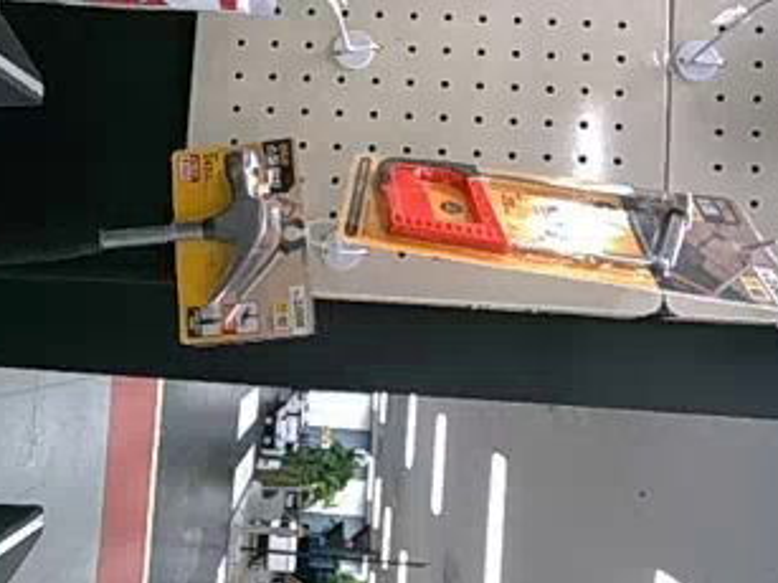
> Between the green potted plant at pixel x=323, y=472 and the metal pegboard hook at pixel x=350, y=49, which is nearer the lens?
the metal pegboard hook
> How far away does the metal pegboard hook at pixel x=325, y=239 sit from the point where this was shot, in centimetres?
roughly 42.7 centimeters
